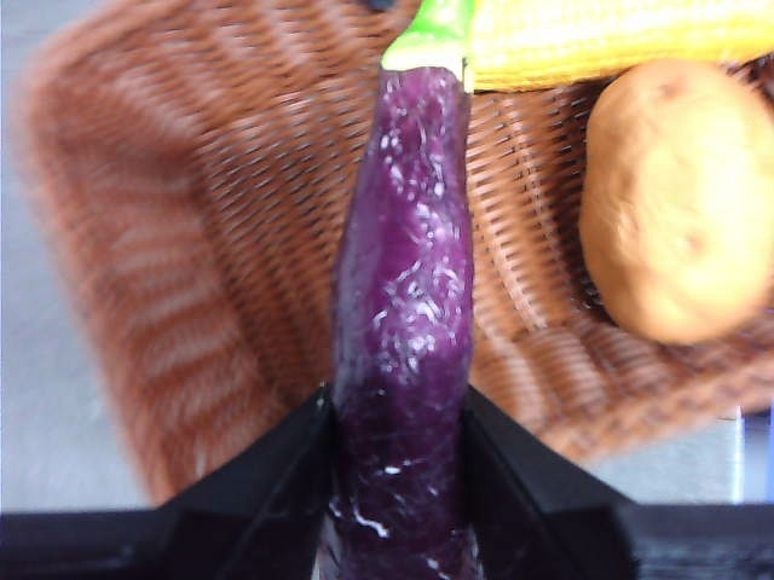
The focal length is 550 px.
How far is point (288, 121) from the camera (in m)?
0.247
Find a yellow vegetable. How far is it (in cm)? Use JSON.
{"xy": [604, 41], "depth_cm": 19.6}
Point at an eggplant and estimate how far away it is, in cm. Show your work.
Position in the image: (404, 302)
Opposite edges: (333, 323), (472, 323)
Size in pixels = 472 - 333 = 139 px
True size ≈ 2.6 cm
Distance = focal length * true size / size in pixels = 550 * 2.6 / 139 = 10.3 cm
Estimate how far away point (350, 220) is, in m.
0.104
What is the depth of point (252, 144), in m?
0.251
